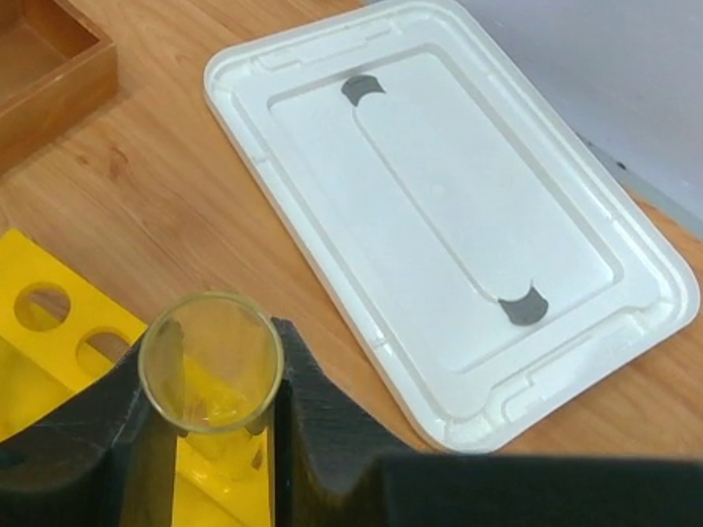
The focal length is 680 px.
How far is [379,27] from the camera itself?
496mm

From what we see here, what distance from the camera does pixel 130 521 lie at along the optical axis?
0.09m

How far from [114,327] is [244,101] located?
214 mm

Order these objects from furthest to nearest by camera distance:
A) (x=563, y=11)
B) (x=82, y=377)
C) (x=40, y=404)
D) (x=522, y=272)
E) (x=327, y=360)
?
(x=563, y=11)
(x=522, y=272)
(x=327, y=360)
(x=40, y=404)
(x=82, y=377)

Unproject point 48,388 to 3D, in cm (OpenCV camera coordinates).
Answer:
(-14.7, 6.1, 31.4)

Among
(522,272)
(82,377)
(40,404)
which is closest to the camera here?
(82,377)

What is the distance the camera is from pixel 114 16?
1.473 ft

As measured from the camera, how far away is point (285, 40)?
1.504ft

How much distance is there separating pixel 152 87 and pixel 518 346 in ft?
0.92

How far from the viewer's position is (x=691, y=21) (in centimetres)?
44.0

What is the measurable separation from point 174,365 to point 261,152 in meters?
0.31

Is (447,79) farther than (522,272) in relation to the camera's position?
Yes

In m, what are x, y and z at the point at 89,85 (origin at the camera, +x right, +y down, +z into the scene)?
(-0.157, -0.106, 0.386)

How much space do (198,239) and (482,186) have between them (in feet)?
0.63

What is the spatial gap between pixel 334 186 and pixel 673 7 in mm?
233

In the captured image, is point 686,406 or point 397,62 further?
point 397,62

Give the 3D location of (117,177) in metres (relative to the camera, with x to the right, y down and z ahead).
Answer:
(-0.141, -0.052, 0.394)

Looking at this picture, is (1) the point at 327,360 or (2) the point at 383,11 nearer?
(1) the point at 327,360

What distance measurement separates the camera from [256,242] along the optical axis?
0.40 metres

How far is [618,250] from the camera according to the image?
18.06 inches

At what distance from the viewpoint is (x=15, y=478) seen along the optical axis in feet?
0.20

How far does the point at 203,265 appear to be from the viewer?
38.3 cm

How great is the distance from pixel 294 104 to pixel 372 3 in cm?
10.6
